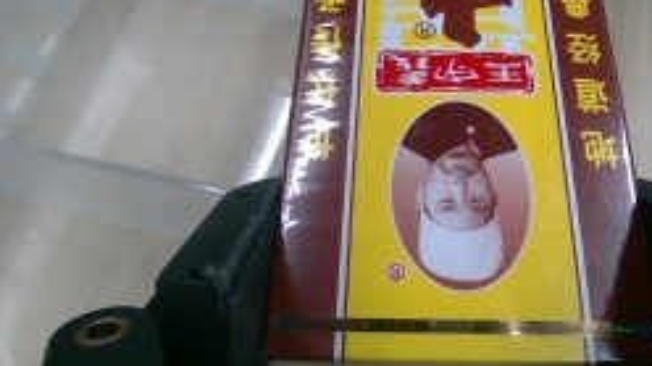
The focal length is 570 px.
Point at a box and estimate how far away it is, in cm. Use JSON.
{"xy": [464, 254], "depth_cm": 7.6}
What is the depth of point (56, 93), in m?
0.219
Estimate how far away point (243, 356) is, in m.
0.067
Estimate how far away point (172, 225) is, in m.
0.193
